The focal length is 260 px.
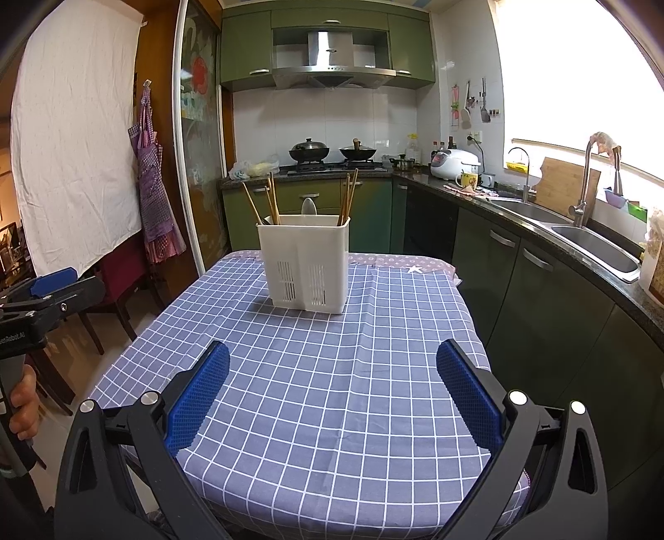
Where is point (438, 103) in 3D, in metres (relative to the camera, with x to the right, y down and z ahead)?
(0.893, -1.408, 1.629)

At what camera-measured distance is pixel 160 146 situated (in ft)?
3.312

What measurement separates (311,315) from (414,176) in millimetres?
1481

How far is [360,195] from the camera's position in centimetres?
182.8

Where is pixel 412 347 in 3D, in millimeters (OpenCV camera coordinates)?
(122, 109, 356)

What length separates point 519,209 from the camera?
91.8 cm

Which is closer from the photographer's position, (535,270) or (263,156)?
(535,270)

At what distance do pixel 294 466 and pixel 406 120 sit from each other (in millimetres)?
2593

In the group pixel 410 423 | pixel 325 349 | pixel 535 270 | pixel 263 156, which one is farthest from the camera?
pixel 263 156

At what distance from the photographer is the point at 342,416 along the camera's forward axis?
26.0cm

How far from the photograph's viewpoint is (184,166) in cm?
107.4

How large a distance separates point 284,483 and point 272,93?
2.481 meters

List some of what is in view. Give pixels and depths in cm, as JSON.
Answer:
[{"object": "purple checked apron", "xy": [155, 208], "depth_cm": 109.6}]

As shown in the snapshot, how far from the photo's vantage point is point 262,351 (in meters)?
0.362

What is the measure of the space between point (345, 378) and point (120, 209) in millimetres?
1322

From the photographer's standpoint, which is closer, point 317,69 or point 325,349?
point 325,349

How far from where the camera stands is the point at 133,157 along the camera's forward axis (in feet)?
3.207

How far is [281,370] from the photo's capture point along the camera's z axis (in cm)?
32.7
